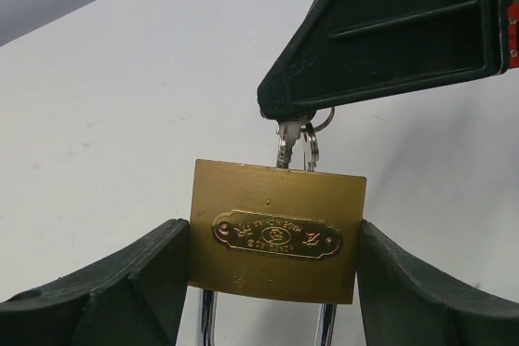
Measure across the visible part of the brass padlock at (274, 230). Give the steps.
Real size ≈ 4.9 cm
Opposite edges: (267, 297), (281, 169)
Size in pixels = √((281 - 267)² + (297 - 169)²) = 129 px
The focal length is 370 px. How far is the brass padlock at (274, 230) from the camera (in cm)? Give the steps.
Distance = focal length · real size / size in pixels = 370 · 4.9 / 129 = 14.1 cm
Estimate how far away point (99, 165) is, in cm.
33.1
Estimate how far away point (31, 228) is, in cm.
28.8
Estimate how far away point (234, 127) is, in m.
0.356
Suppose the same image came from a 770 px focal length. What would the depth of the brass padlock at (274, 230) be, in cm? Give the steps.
Distance = focal length · real size / size in pixels = 770 · 4.9 / 129 = 29.2 cm
